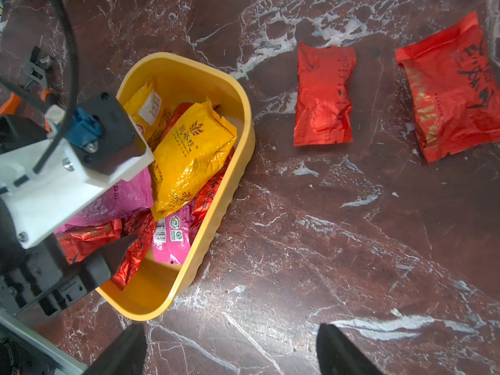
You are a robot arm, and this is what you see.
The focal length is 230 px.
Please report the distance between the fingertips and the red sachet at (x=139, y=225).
18.1 centimeters.

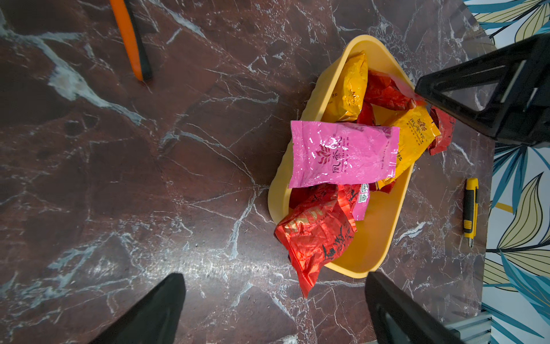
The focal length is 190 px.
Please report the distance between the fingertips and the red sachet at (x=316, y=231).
6.9 centimeters.

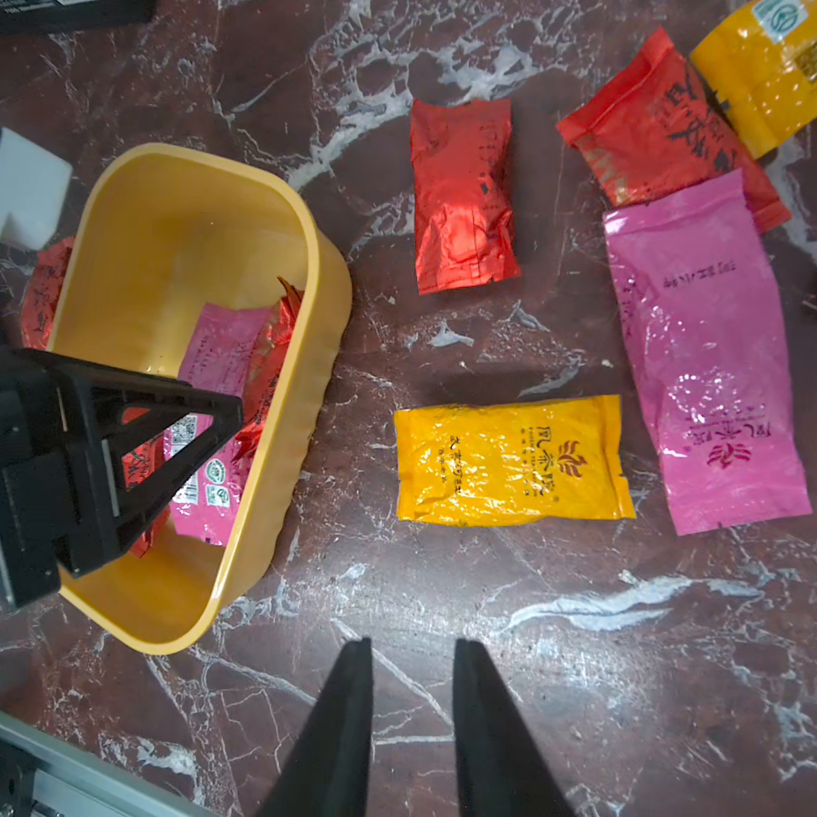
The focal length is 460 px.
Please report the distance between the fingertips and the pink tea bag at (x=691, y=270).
18.2 centimeters.

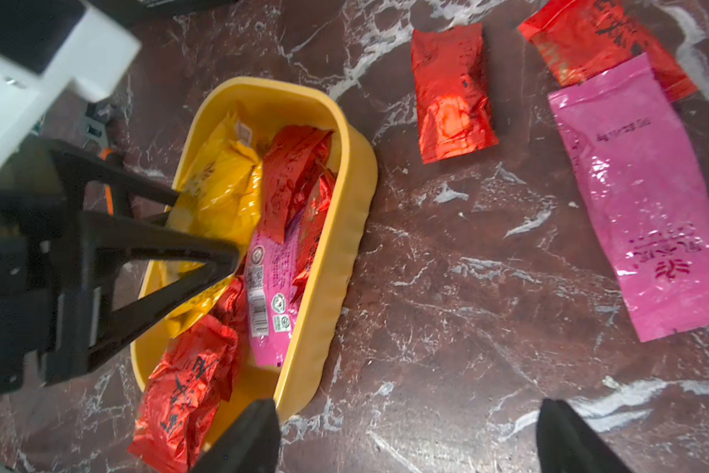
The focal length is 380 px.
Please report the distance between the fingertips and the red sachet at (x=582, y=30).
22.7 centimeters.

